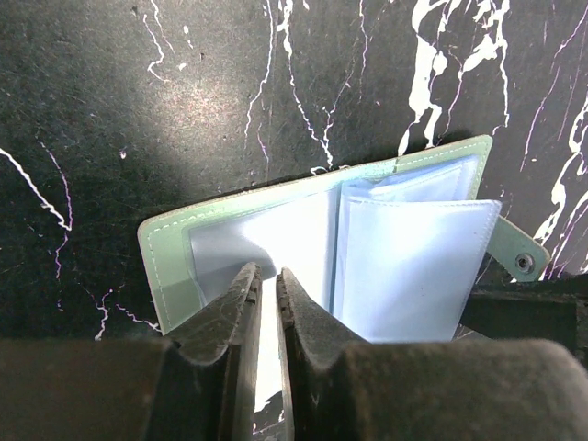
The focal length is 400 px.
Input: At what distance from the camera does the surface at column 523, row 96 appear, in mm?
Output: Roughly 193 mm
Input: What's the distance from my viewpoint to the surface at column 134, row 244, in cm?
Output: Roughly 12.4 cm
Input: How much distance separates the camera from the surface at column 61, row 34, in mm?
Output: Roughly 89 mm
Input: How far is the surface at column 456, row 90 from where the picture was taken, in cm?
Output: Roughly 16.7 cm
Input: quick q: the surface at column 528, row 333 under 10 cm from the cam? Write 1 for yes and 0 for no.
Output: 0
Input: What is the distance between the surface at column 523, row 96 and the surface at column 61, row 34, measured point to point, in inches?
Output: Roughly 7.6 in
